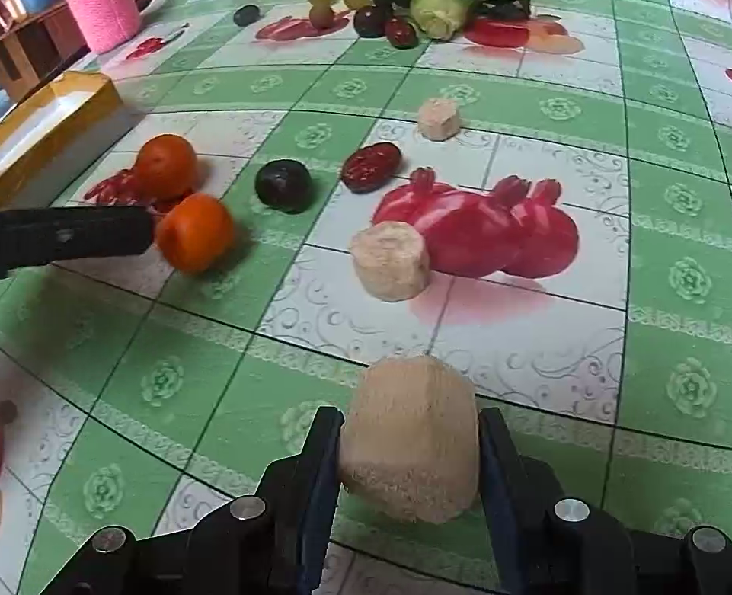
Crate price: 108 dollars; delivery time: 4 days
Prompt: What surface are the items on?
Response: A green and white patterned tablecloth

Prompt: Depth reading at point (x=573, y=530)?
Response: 6.8 cm

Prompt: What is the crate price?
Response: 108 dollars

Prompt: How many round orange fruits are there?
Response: There are two round orange fruits.

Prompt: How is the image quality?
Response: The photo is a little soft and grainy, but the nearby objects are easy to make out.

